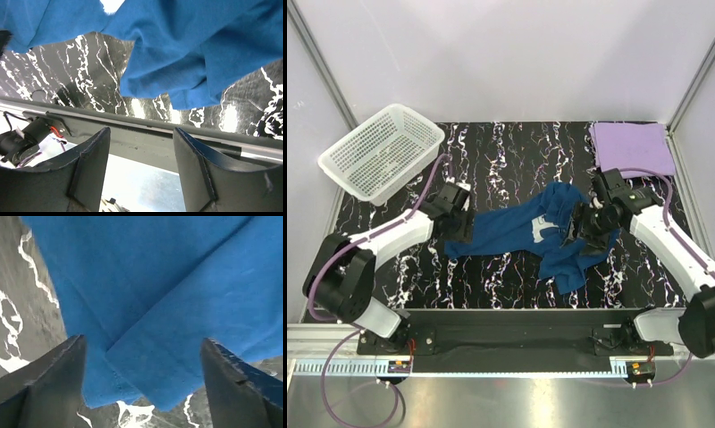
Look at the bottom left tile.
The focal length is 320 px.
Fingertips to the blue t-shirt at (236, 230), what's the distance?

Approximately 7.6 cm.

